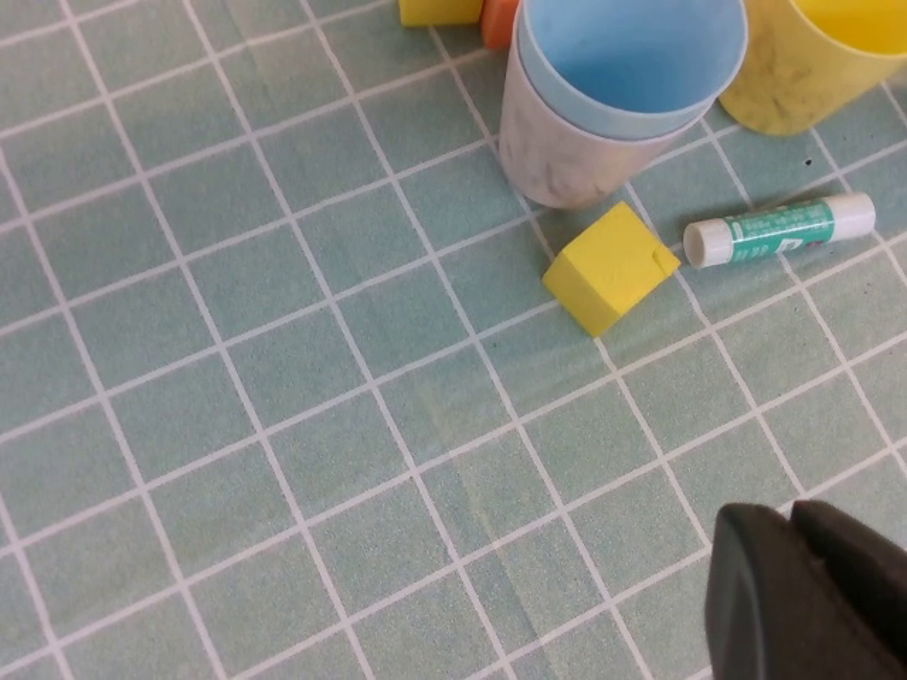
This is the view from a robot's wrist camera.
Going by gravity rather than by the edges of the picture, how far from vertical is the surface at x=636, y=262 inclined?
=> 88 deg.
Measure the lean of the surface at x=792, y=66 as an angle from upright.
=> 6 deg.
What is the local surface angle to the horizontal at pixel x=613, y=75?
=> 83 deg.
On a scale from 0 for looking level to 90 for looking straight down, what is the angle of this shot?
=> 73 deg.
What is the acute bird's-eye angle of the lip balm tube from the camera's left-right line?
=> 14 deg.
